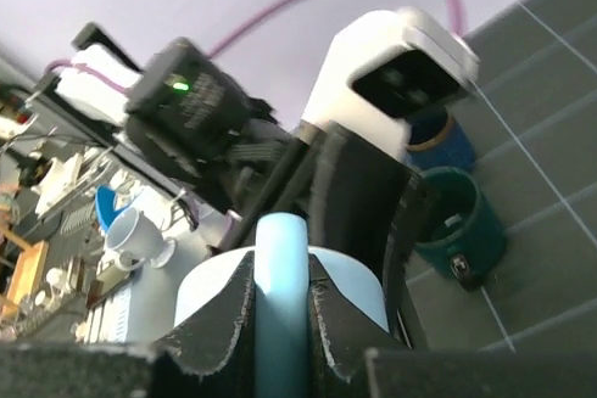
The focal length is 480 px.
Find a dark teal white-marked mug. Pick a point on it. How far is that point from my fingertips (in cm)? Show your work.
Where the fingertips would meet: at (282, 267), depth ≈ 14.9 cm
Dark teal white-marked mug: at (462, 240), depth ≈ 43.3 cm
Ahead = object depth − fingertip depth = 43.3 − 14.9 = 28.4 cm
Right of the fingertips ≈ 15.8 cm
Down from the fingertips ≈ 0.9 cm
Distance = √(ahead² + right² + down²) = √(28.4² + 15.8² + 0.9²) = 32.5 cm
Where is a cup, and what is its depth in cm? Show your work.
Location: (134, 237)
Edge pixels: (111, 224), (161, 266)
Size in the image = √((161 − 111)² + (266 − 224)²) = 65 px
Physical size ≈ 11.6 cm
Distance from the camera = focal length × physical size ÷ size in the image = 480 × 11.6 ÷ 65 = 85.7 cm
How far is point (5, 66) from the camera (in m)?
0.66
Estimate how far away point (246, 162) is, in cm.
27.1
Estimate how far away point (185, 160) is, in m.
0.28
